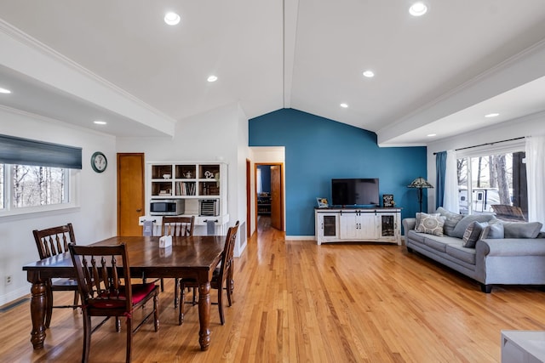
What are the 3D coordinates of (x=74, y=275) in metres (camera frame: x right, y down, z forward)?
(-1.62, 0.77, 2.16)

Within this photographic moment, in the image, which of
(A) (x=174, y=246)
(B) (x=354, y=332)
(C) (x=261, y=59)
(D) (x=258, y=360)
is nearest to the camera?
(D) (x=258, y=360)

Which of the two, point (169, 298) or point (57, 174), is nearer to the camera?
point (169, 298)

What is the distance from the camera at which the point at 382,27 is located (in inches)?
107

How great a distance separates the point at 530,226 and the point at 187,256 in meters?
4.18

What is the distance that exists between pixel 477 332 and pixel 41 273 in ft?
12.6

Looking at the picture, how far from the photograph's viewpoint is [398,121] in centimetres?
515

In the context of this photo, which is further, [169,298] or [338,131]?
[338,131]

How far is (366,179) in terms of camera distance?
240 inches

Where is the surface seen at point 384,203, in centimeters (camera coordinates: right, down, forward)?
(260, 51, 614)

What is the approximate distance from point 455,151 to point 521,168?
1.33 meters

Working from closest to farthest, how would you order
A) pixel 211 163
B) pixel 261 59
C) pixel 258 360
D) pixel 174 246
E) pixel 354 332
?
1. pixel 258 360
2. pixel 354 332
3. pixel 174 246
4. pixel 261 59
5. pixel 211 163

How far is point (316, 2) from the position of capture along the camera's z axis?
2598 mm

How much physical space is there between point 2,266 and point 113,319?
1.63 metres

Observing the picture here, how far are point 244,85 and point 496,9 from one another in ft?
10.7

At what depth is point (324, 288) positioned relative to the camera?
3490mm

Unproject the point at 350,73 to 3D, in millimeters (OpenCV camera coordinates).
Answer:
(1129, -1567, 3830)

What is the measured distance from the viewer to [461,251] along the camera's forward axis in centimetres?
370

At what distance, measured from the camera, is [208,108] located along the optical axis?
500 cm

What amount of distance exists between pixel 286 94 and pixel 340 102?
1103 millimetres

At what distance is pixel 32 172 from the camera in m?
3.59

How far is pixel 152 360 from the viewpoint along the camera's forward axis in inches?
81.7
